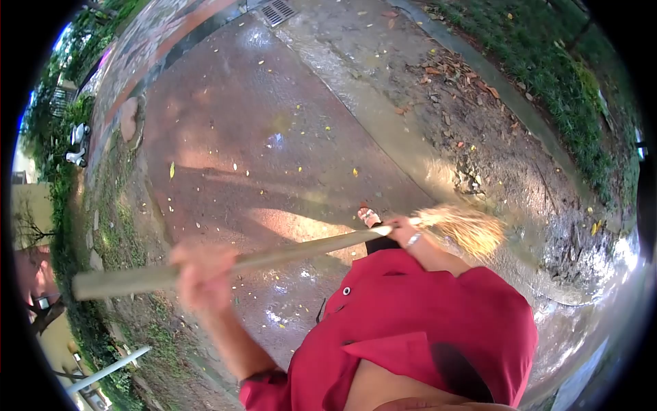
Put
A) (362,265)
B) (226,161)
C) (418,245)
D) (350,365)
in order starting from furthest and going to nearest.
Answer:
(226,161), (362,265), (418,245), (350,365)

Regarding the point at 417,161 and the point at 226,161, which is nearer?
the point at 417,161

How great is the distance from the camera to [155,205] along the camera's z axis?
5.822ft

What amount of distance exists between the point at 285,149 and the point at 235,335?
133.6 centimetres

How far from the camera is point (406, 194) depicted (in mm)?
1287

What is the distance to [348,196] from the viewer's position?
1375 millimetres

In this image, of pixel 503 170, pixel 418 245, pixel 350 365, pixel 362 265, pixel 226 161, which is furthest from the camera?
pixel 226 161

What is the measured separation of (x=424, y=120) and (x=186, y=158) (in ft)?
6.772

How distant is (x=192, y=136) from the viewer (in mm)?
1589

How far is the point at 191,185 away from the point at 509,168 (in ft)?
8.867

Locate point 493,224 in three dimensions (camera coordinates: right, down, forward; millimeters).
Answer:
(1104, 113, 1164)

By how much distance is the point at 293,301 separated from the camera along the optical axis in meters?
1.494

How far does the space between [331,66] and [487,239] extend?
1.703 metres

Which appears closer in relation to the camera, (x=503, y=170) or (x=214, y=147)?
(x=503, y=170)

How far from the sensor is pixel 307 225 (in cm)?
144.7

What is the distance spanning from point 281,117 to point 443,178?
4.057 feet

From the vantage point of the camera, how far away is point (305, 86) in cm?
139.6

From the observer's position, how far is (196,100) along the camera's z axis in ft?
5.150

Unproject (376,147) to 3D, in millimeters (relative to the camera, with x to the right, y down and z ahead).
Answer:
(275, -403, 1330)

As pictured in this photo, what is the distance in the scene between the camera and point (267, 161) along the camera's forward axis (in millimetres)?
1454

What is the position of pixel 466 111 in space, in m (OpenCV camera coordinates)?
(0.969, -0.715, 1.207)

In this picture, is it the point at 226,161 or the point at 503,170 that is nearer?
the point at 503,170

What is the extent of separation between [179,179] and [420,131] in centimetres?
215.3
